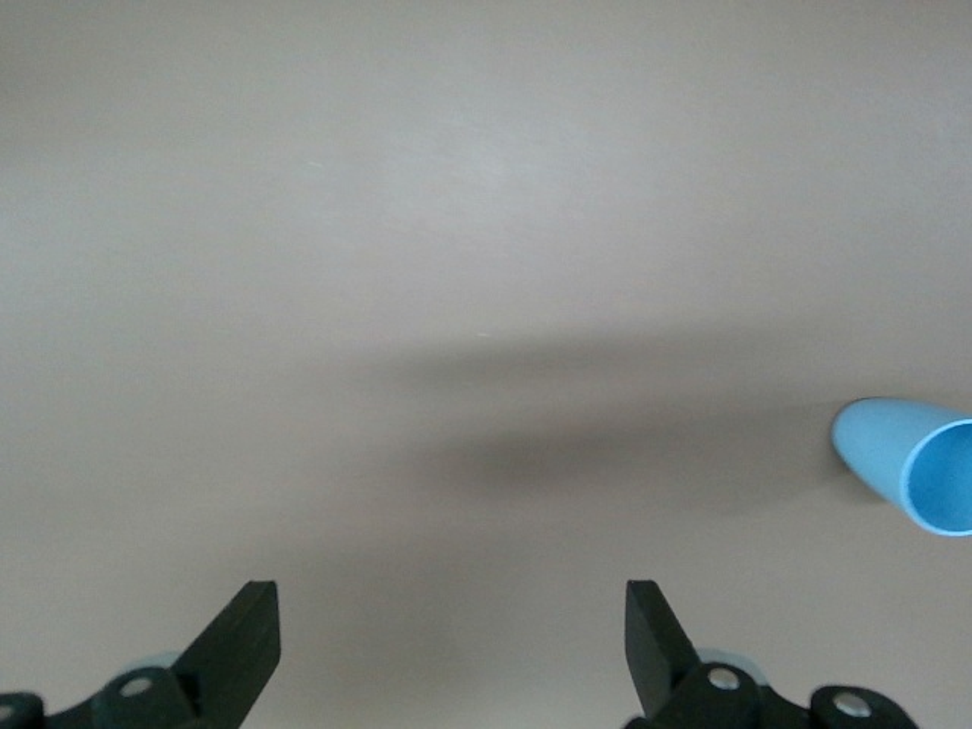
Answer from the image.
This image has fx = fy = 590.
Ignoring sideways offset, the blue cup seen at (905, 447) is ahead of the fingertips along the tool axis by 8.9 inches.
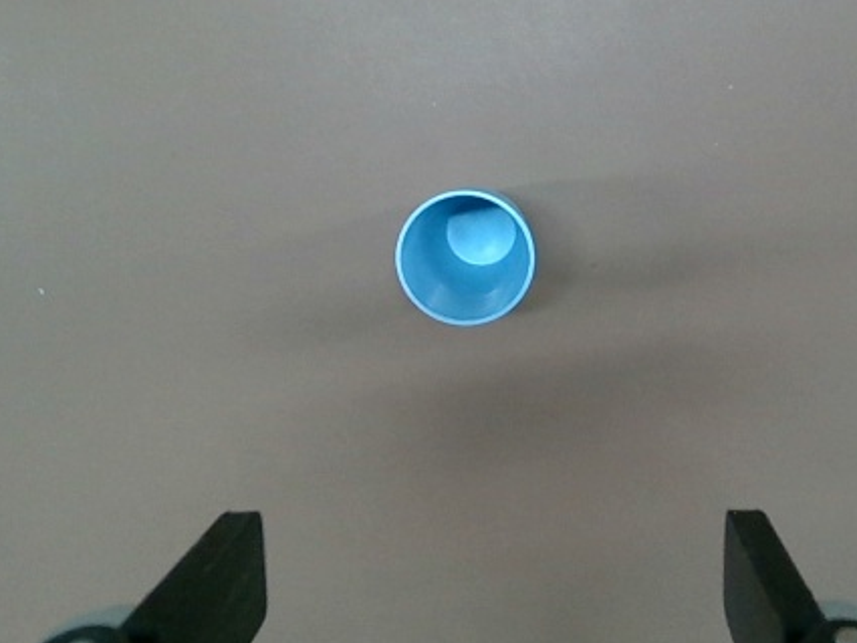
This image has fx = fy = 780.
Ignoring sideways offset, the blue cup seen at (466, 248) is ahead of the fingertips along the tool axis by 15.2 inches.
